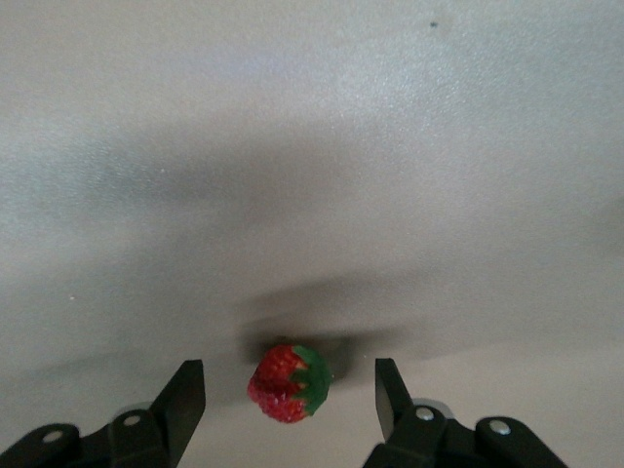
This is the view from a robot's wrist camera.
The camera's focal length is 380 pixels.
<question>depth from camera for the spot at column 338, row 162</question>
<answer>~152 mm</answer>
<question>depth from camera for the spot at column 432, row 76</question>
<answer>~143 mm</answer>
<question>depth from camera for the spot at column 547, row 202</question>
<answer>~158 mm</answer>
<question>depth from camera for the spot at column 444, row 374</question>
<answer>~181 mm</answer>
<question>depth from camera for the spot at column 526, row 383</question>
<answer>~183 mm</answer>
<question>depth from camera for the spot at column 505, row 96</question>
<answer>~145 mm</answer>
